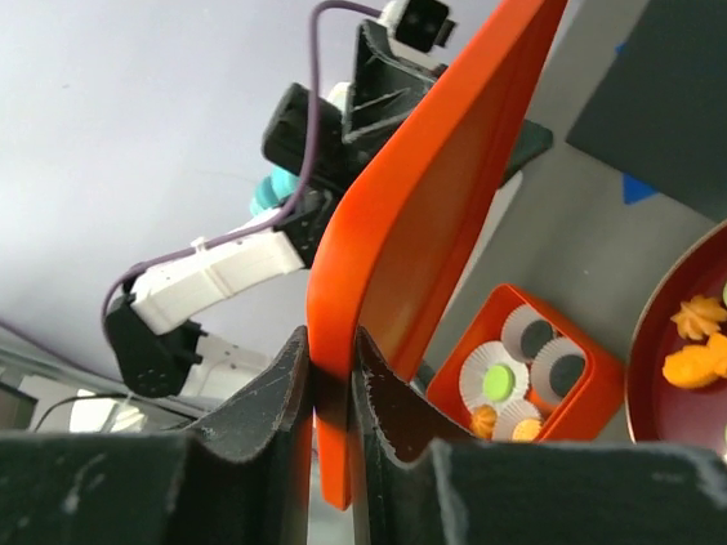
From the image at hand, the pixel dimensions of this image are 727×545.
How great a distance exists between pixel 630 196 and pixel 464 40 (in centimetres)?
44.5

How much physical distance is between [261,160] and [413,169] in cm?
76.3

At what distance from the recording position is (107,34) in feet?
2.378

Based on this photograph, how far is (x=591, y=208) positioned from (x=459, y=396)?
28.5 centimetres

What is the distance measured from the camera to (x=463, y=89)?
0.129 metres

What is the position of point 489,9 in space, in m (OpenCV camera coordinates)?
(0.214, -0.447, 0.855)

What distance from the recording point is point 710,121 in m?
0.506

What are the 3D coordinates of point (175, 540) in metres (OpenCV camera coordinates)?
(-0.013, 0.018, 0.033)

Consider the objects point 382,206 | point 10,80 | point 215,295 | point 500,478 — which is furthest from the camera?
point 10,80

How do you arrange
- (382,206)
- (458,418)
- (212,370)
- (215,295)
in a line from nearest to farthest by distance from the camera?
(382,206) → (215,295) → (212,370) → (458,418)

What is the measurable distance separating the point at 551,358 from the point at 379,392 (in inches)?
19.81

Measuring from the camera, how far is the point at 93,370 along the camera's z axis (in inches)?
34.85

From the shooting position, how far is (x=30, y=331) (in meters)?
0.836

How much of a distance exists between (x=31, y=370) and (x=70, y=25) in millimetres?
555

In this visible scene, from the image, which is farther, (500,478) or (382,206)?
(382,206)

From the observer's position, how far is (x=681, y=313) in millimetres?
449

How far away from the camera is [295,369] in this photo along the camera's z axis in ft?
0.347

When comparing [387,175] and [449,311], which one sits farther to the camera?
[449,311]

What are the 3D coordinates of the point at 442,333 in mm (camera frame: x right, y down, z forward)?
(121, 93, 780)

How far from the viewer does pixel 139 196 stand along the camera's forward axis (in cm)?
81.1

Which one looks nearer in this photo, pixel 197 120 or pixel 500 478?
pixel 500 478

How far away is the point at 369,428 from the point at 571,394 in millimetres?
437

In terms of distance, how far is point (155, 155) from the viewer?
2.612ft
